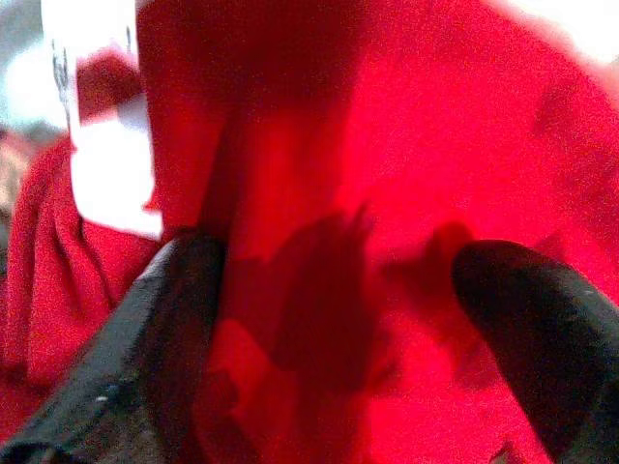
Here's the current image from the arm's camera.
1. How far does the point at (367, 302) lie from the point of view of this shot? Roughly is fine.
4 in
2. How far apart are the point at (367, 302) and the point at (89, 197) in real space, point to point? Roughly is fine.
3 in
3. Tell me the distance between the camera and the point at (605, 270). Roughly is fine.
4 in
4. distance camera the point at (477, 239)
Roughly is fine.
4 in
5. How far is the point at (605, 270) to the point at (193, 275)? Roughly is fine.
4 in
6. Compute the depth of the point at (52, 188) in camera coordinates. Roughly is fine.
4 in
